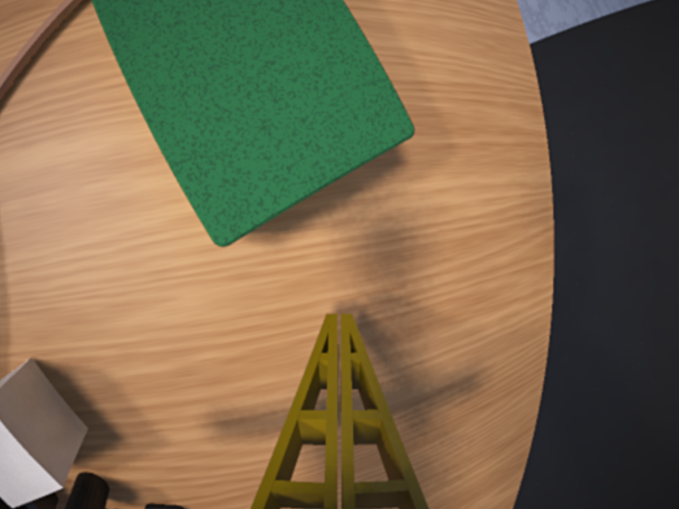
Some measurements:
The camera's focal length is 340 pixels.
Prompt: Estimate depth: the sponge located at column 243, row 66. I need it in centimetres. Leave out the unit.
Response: 7.7

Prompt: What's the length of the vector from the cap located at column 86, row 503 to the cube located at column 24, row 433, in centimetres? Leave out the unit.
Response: 5.1

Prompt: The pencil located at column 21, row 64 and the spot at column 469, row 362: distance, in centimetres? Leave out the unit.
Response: 25.3

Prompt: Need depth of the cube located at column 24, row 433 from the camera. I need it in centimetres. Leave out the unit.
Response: 7.0

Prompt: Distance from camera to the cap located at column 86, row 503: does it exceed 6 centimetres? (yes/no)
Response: Yes

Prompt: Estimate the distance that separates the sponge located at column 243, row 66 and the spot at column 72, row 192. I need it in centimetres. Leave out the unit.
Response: 8.1

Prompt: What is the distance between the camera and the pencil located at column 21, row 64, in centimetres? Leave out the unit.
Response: 7.5

